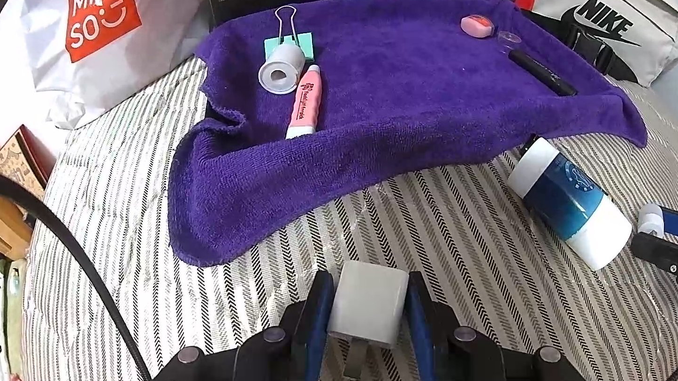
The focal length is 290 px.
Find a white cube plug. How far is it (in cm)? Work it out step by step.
Position in the image: (370, 303)
Endpoints: (330, 313), (399, 328)
Span in pixels = √((399 − 330)² + (328 − 313)²) = 71 px
Real span ≈ 2.5 cm
Depth = focal length × real span ÷ span in pixels = 290 × 2.5 ÷ 71 = 10.2 cm
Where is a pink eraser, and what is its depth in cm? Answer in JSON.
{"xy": [476, 25], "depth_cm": 24.9}
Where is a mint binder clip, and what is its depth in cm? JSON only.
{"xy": [291, 39], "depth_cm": 20.6}
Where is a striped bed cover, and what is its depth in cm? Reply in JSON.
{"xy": [467, 238], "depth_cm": 13.9}
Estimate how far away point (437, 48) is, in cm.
23.7
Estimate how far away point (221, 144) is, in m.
0.13
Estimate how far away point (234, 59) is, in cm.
18.9
